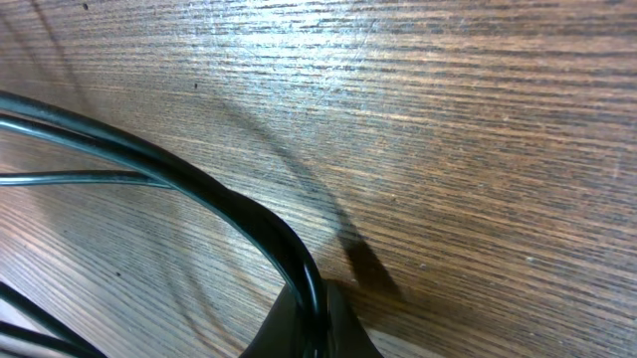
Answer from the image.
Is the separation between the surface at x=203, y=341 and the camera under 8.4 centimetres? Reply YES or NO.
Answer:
NO.
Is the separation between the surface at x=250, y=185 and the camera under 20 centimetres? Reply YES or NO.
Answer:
YES.
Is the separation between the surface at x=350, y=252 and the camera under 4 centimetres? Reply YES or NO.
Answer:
NO.
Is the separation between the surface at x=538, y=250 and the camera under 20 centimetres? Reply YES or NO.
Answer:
YES.
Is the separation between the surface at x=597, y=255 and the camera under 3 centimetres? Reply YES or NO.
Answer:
NO.
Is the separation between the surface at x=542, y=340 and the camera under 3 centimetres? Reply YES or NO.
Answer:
NO.
